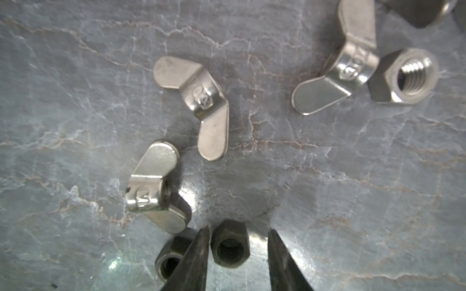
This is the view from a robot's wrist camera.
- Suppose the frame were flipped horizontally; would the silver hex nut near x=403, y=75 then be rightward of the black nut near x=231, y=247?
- No
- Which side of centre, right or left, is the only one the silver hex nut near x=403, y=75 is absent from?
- Left
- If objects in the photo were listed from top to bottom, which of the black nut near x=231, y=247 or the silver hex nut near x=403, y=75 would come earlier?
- The silver hex nut
